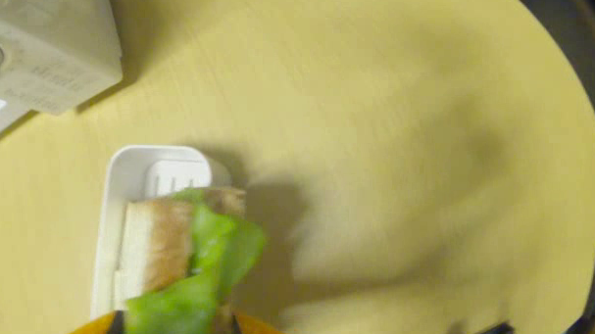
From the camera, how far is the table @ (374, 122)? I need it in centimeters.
It's 21.8 cm away.
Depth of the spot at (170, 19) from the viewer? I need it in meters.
Close to 0.245 m.
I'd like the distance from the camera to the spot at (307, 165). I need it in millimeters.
About 219 mm.
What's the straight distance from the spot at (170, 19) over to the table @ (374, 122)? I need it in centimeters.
Close to 20.3 cm.
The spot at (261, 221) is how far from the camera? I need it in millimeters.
I'd estimate 216 mm.
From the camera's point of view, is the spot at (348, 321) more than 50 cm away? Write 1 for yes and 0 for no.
0
